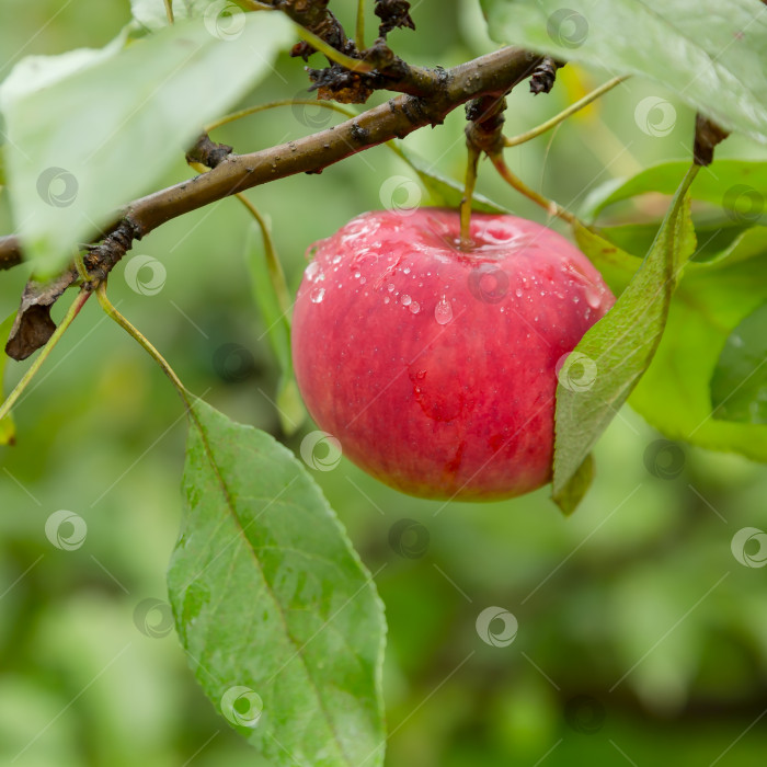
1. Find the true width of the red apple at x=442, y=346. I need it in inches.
Maybe 2.7 inches.
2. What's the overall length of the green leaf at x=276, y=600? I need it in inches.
3.0 inches, roughly.
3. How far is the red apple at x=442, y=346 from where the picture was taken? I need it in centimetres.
It's 27.3 centimetres away.
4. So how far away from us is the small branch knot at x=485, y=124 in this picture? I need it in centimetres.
It's about 28.7 centimetres away.
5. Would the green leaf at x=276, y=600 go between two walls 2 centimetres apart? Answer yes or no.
no
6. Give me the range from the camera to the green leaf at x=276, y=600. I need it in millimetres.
It's 268 millimetres away.
